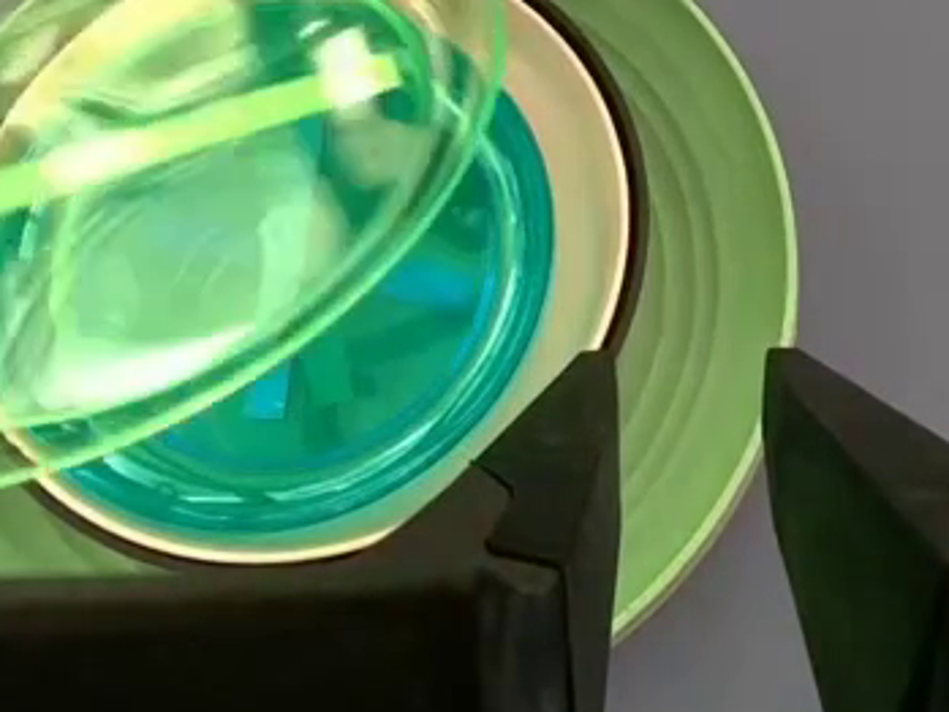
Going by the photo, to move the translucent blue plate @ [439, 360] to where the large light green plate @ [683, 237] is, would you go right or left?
Right.

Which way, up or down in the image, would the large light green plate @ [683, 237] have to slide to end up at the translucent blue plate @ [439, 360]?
Down.

